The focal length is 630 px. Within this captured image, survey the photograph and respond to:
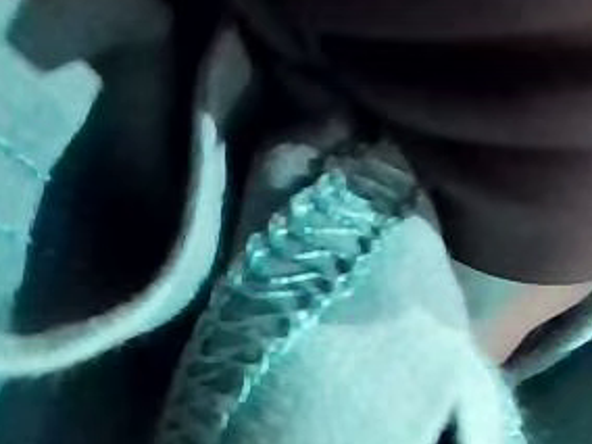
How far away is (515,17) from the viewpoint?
0.07 metres

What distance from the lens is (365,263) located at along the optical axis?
2.65 inches

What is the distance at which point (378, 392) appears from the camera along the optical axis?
0.06m

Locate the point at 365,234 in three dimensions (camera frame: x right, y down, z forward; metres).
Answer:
(0.007, 0.001, 0.069)

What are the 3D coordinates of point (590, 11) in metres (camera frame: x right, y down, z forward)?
(0.027, -0.019, 0.063)

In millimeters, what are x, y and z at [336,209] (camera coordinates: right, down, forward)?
(4, -1, 67)

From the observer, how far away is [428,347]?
0.07m

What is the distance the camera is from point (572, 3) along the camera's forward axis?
0.205 feet

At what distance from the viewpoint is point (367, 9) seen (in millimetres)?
68

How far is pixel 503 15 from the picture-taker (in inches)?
2.55

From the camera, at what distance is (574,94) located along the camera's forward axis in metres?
0.07

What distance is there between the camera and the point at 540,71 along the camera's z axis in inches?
2.71
